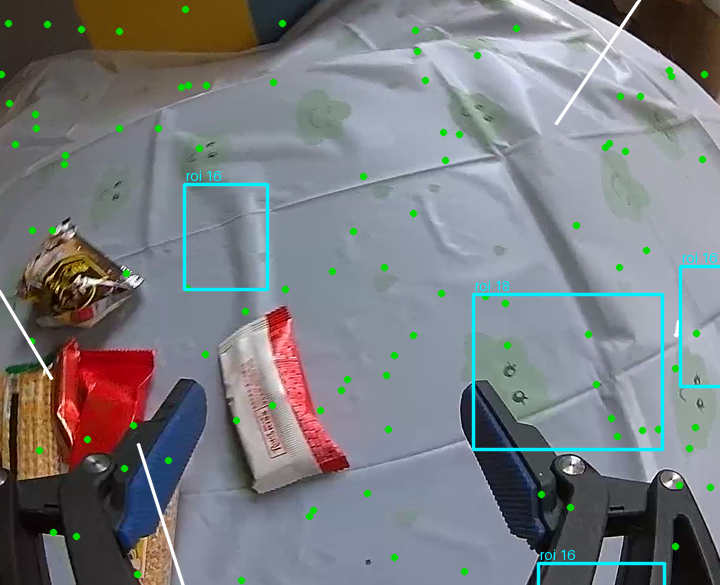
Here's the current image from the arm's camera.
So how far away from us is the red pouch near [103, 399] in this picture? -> 180 mm
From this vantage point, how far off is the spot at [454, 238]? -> 219 mm
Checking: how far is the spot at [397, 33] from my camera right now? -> 482 mm
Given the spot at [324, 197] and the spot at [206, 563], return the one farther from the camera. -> the spot at [324, 197]
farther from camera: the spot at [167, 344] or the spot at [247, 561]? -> the spot at [167, 344]
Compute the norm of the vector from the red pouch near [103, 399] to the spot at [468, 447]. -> 197 mm
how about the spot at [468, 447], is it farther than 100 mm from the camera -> yes
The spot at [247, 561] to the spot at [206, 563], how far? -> 23 mm
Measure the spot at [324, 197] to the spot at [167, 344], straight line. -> 134 mm
